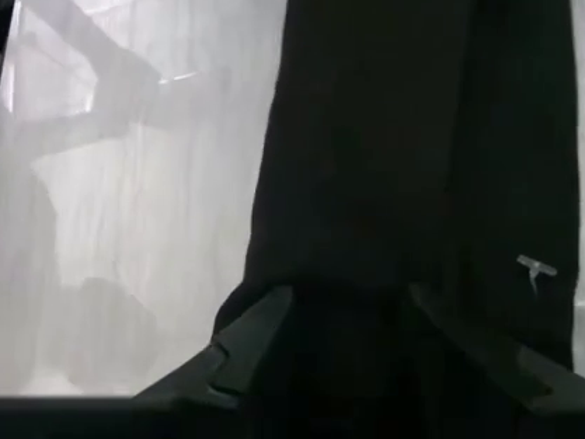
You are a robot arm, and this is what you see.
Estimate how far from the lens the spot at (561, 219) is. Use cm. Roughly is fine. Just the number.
11

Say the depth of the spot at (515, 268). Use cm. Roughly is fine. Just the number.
11

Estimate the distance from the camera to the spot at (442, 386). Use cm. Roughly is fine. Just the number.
8

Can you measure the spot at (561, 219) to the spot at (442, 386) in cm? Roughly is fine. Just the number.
5

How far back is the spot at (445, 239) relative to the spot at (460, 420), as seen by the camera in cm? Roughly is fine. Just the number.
4

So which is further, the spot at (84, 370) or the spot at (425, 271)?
spot at (84, 370)

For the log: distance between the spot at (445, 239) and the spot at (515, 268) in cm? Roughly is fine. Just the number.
2

